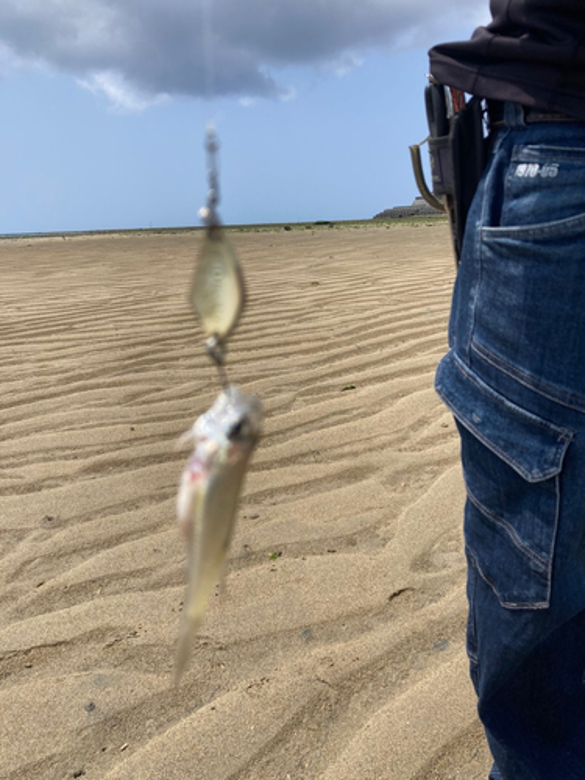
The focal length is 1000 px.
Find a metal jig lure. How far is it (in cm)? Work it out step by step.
Location: (216, 272)
Edge pixels: (209, 125), (225, 384)
Apparent size = √((225 − 209)² + (384 − 125)²) = 259 px
Physical size ≈ 8.4 cm
Depth = focal length × physical size / apparent size = 1000 × 8.4 / 259 = 32.4 cm
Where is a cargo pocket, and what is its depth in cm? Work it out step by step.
Location: (507, 487)
Edge pixels: (451, 353), (532, 606)
Apparent size = √((532 − 451)² + (606 − 353)²) = 266 px
Physical size ≈ 22.3 cm
Depth = focal length × physical size / apparent size = 1000 × 22.3 / 266 = 83.8 cm
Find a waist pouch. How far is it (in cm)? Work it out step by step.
Location: (453, 155)
Edge pixels: (448, 88), (457, 262)
Apparent size = √((457 − 448)² + (262 − 88)²) = 174 px
Physical size ≈ 15.5 cm
Depth = focal length × physical size / apparent size = 1000 × 15.5 / 174 = 89.1 cm
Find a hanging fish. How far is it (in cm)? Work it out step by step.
Location: (212, 499)
Edge pixels: (178, 680), (234, 387)
Apparent size = √((234 − 178)² + (680 − 387)²) = 298 px
Physical size ≈ 9.9 cm
Depth = focal length × physical size / apparent size = 1000 × 9.9 / 298 = 33.2 cm
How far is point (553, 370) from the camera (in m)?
0.790
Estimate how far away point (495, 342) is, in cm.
82.9
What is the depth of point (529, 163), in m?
0.774
